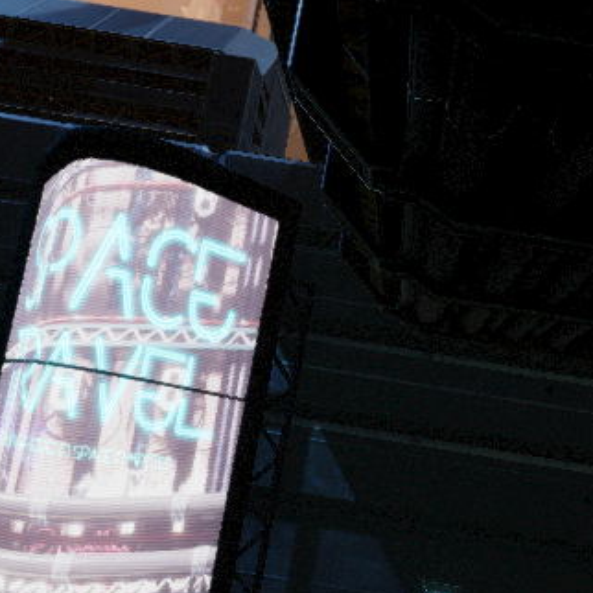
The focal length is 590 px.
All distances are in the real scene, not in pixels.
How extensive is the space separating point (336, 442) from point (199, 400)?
1593 mm

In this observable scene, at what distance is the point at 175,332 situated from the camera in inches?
265

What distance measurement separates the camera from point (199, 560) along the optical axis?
6146mm

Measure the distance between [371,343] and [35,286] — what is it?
3.78m

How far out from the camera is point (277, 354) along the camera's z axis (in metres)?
6.38

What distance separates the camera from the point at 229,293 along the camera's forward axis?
665 centimetres

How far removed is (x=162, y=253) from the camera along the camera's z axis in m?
6.88

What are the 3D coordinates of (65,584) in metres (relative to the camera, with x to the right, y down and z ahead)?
(-2.42, 3.07, 6.31)

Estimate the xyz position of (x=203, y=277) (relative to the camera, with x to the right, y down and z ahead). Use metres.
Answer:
(-0.95, -0.15, 6.74)

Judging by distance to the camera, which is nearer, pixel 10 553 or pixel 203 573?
pixel 203 573

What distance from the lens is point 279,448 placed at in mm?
6070

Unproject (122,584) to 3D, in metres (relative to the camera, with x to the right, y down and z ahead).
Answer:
(-1.83, 3.07, 6.21)

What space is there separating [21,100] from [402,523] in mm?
6891

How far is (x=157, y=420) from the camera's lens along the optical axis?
6493 millimetres

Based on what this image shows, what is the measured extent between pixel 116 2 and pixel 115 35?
1165 inches

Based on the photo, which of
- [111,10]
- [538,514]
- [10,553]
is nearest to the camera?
[538,514]

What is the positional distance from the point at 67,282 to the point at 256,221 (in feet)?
7.07

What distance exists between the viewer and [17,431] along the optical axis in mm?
6607

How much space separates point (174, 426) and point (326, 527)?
1.93 meters

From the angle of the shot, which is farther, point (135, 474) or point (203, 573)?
point (135, 474)

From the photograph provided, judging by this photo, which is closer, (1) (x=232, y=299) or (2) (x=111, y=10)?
(1) (x=232, y=299)

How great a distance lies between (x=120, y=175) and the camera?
283 inches

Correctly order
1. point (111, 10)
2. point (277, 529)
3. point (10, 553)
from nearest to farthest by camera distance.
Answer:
point (277, 529), point (10, 553), point (111, 10)
